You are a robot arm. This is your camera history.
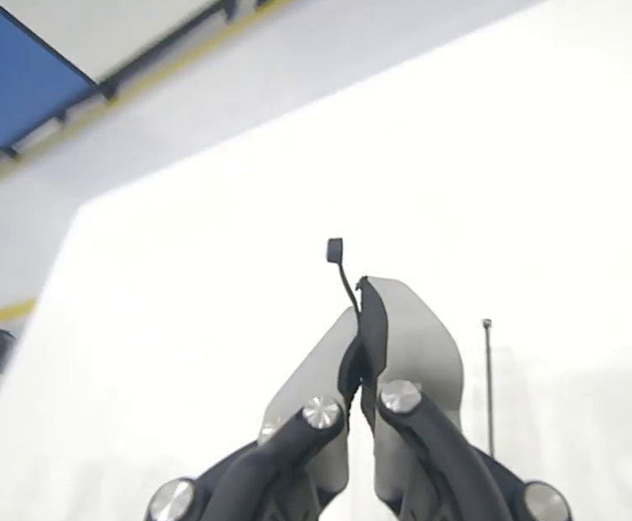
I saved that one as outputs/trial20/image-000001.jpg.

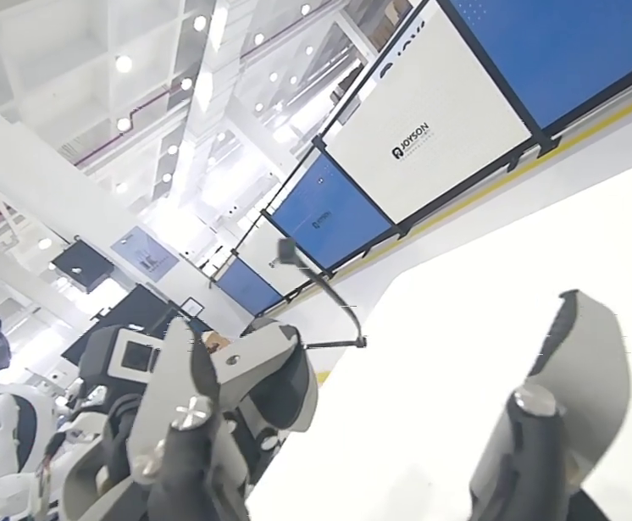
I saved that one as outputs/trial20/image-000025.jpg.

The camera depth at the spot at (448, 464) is 0.29 meters.
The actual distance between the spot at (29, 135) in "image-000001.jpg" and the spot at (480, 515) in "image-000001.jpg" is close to 3.72 meters.
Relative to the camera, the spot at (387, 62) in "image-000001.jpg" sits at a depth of 1.44 meters.
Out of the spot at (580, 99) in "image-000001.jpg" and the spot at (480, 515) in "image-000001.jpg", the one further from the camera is the spot at (580, 99) in "image-000001.jpg".
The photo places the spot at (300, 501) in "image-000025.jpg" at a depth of 0.42 meters.
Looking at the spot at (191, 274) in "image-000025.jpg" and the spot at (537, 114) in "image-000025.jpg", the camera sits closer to the spot at (537, 114) in "image-000025.jpg".
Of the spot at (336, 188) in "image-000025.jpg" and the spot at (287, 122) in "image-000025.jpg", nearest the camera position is the spot at (336, 188) in "image-000025.jpg".
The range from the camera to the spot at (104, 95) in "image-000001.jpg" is 2.79 meters.
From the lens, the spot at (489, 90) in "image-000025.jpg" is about 2.19 meters away.
